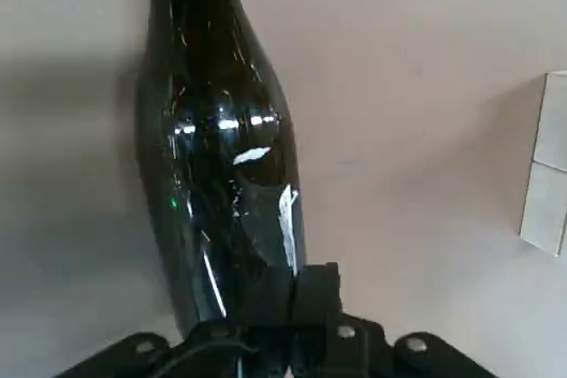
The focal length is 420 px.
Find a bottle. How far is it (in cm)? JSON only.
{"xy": [216, 149], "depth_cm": 19.6}
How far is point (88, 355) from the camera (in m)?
0.272
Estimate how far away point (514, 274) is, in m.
0.518
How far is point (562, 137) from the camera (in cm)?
42.7
